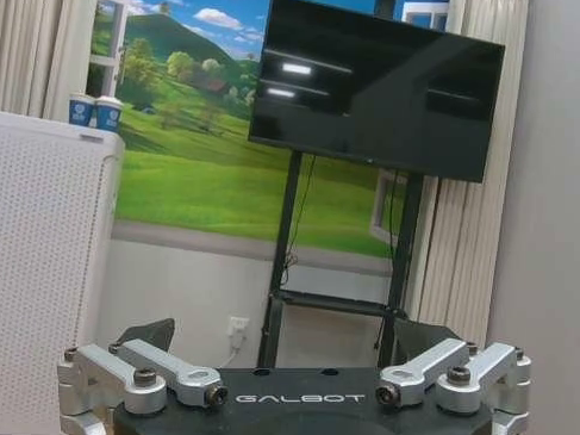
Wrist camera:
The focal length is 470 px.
1. Tell me how far into the scene the spot at (x=510, y=56) sits, measured from the camera. (Unit: m)
2.11
2. If you measured from the camera, would the spot at (x=113, y=125) or the spot at (x=217, y=131) be closer?
spot at (x=113, y=125)
3. Estimate, in the real 3D scene, the distance from the spot at (x=94, y=255) to the spot at (x=113, y=125). (Unit: m)
0.43
4. Does the spot at (x=293, y=32) lie farther from the camera than the spot at (x=94, y=255)? True or false?
True.
5. Give me the direct distance from the spot at (x=510, y=56) to the spot at (x=293, y=32). (Unit: m)
1.01
6. how far away is the spot at (x=488, y=218) from the camera in this shot
(Unit: m)
2.09
